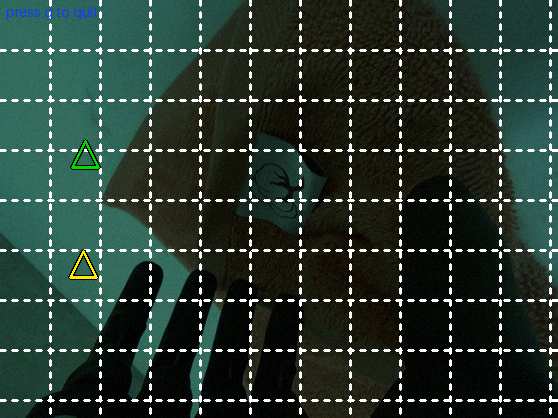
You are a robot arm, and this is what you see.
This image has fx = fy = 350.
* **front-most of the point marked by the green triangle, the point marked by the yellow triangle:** the point marked by the green triangle
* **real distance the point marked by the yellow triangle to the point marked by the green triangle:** 7.2 inches
